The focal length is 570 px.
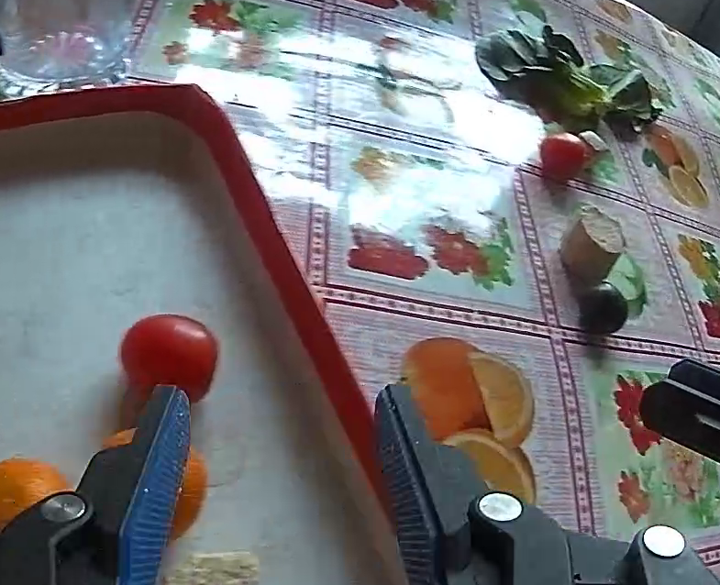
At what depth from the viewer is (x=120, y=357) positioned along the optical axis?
180 millimetres

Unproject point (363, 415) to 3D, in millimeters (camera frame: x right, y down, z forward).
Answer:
(2, 41, 186)

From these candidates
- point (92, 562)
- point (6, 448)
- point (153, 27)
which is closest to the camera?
point (92, 562)

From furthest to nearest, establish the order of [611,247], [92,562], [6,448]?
[611,247] > [6,448] > [92,562]

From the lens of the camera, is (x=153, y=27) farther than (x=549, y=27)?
No

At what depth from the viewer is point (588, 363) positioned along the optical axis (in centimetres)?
27.1

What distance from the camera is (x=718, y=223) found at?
410 millimetres

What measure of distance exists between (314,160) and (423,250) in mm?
75

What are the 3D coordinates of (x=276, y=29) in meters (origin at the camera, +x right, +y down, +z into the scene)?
(-0.053, -0.176, 0.348)

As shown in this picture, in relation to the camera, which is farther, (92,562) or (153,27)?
(153,27)

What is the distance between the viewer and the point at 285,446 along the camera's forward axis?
0.197 m

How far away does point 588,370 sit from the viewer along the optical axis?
26.7cm

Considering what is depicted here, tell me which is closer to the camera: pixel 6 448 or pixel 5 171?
pixel 6 448

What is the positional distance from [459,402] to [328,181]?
0.423ft

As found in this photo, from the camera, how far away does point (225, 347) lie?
8.31 inches

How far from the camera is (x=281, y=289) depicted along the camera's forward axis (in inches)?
8.60

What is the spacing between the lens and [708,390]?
199 mm

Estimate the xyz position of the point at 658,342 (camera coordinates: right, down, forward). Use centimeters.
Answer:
(17.6, 3.1, 29.8)

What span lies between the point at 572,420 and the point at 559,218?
135 mm

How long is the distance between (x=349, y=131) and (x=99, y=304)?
17.7cm

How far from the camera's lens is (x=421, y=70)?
373 mm

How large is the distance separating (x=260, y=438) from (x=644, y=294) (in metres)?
0.250

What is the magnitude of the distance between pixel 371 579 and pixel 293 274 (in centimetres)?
11.5
